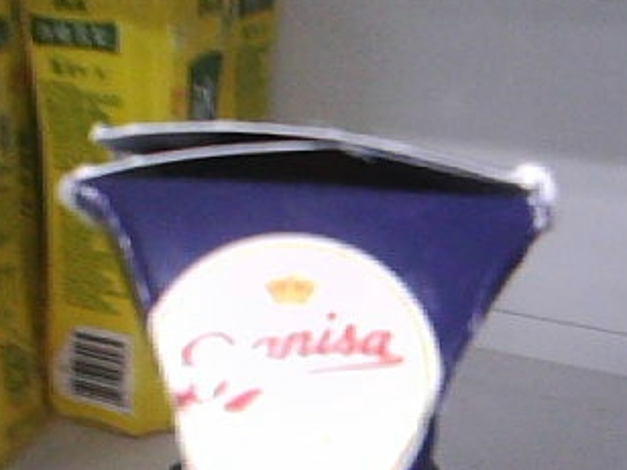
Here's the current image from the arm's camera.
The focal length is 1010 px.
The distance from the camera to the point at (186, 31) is 12.8 in.
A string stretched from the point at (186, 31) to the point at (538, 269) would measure 7.2 in.
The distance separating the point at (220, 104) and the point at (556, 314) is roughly 6.6 in.
